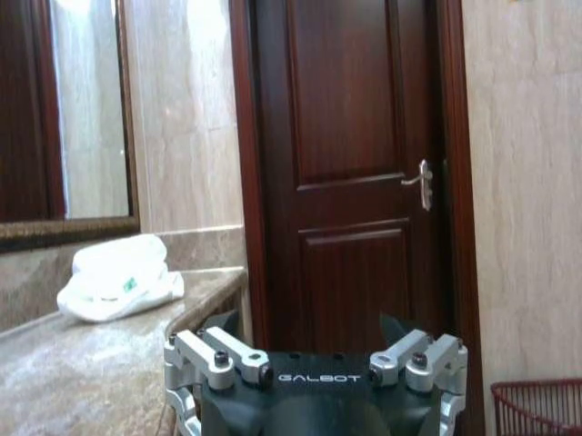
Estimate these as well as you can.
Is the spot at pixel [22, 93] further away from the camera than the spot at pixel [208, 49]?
Yes.
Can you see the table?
Yes.
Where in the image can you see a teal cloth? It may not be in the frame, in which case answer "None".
None
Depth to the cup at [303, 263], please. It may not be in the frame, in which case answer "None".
None
